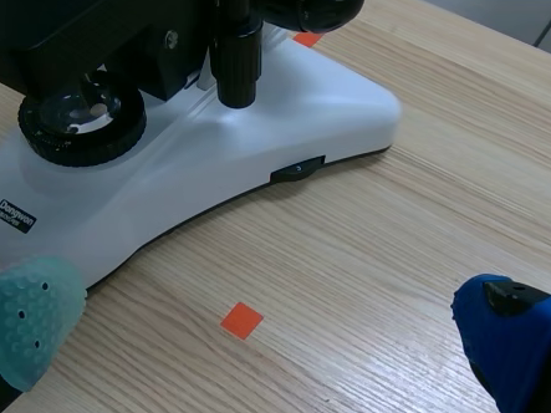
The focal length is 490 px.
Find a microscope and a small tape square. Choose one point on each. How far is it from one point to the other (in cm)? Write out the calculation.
Microscope: pixel (223, 147), depth ~ 29.2 cm
Small tape square: pixel (240, 321), depth ~ 29.9 cm
Difference in the image plane ~ 10.6 cm
Depth difference = 29.9 - 29.2 = 0.7 cm
Total distance = sqrt(difference in the image plane**2 + depth difference**2) = sqrt(10.6**2 + 0.7**2) = 10.6 cm
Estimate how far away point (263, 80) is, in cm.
32.2
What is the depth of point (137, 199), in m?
0.268
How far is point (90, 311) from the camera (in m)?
0.292
